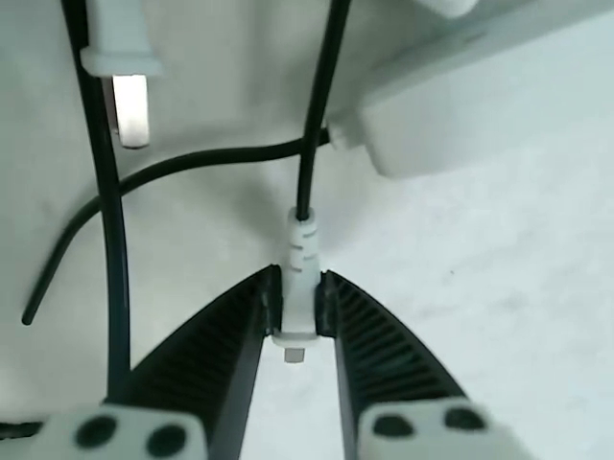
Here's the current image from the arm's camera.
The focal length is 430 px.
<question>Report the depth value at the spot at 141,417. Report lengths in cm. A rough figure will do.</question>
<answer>around 8 cm</answer>
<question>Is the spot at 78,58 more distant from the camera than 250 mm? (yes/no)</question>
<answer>no</answer>
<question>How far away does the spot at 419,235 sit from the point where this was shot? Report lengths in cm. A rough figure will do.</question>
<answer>around 13 cm</answer>
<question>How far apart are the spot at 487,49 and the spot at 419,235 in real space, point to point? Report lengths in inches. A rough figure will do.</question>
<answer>around 2 in</answer>
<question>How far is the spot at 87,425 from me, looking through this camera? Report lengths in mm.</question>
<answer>around 73 mm</answer>
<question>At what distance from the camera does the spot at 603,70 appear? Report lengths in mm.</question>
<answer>around 74 mm</answer>
